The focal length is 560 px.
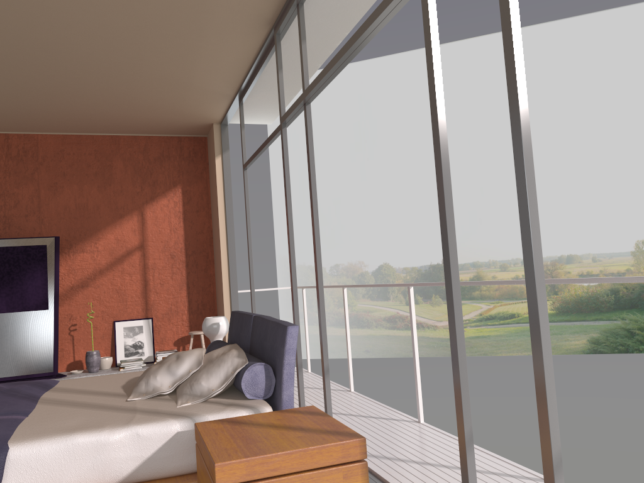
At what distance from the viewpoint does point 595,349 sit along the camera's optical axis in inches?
807

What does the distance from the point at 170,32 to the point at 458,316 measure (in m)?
3.39

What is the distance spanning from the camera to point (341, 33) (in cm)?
459

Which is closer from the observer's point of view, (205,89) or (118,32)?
(118,32)

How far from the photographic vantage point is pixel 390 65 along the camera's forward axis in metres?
23.6

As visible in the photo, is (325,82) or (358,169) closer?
(325,82)

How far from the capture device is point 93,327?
6.76 meters

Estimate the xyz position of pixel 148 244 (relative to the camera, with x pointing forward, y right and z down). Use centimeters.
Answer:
(705, -220, 4)

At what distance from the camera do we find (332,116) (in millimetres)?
24453

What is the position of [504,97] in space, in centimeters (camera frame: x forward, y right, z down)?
(2194, 719, -565)

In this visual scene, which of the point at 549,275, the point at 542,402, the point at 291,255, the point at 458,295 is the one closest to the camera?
the point at 542,402

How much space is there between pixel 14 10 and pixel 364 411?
12.8 ft

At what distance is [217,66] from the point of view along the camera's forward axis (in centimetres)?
509

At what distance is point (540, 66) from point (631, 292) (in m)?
9.09

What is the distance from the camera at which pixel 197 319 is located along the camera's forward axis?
23.5 feet

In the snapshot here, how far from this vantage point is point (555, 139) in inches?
836

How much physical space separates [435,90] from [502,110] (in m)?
21.4

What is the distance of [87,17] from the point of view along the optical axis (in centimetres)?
403

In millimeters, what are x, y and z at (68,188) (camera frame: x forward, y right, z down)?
(6804, -3088, -648)

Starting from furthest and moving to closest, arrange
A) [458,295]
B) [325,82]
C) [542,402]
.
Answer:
[325,82] → [458,295] → [542,402]

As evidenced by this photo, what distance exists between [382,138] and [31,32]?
20192 millimetres

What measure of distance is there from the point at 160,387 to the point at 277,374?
734 millimetres

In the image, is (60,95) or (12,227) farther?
(12,227)
